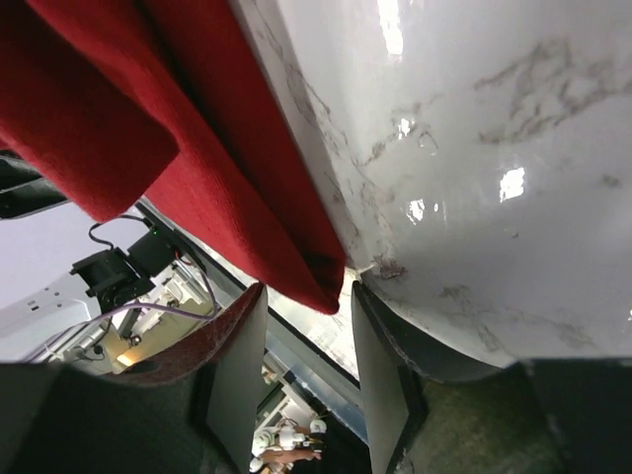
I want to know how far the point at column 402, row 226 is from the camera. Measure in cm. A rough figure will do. 9 cm
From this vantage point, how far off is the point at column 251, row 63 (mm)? 88 mm
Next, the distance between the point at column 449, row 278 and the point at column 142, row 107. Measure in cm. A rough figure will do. 8 cm
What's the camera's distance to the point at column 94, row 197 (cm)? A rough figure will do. 9 cm
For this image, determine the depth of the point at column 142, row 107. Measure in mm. 82 mm
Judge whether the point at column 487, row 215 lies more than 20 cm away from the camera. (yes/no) no
